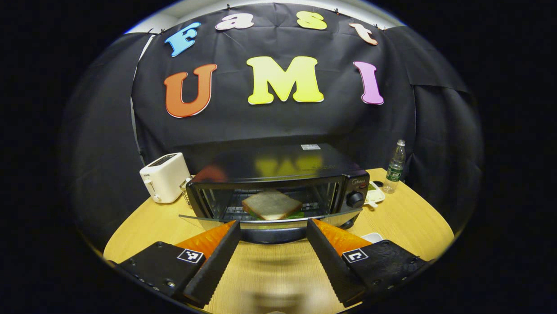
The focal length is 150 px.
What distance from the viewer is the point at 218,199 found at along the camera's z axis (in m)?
0.29

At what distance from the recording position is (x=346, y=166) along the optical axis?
252 millimetres

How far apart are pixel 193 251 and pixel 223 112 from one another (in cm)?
63.9

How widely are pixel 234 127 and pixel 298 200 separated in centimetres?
44.9

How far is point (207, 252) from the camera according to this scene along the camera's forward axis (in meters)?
0.07

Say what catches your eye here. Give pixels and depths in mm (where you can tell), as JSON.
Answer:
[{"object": "clear plastic bottle", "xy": [395, 167]}, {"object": "white boxy toaster", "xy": [164, 177], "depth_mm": 385}, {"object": "pale wood-grain table", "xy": [394, 216]}, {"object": "electric oven", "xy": [277, 185], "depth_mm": 217}]

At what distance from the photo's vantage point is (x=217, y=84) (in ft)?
1.83

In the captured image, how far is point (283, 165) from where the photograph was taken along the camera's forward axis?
0.27 m

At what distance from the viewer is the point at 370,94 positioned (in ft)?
1.94

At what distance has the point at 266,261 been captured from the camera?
231 mm

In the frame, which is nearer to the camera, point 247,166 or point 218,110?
point 247,166

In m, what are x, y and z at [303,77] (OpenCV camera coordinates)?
(0.119, -0.434, 0.588)

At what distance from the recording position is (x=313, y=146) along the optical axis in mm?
395

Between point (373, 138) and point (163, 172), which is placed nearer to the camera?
point (163, 172)

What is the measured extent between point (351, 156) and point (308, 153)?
48.6 cm

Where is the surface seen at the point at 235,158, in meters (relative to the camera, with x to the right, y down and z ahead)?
(-0.101, 0.003, 0.329)

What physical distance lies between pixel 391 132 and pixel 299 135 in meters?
0.61

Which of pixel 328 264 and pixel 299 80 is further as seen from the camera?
pixel 299 80
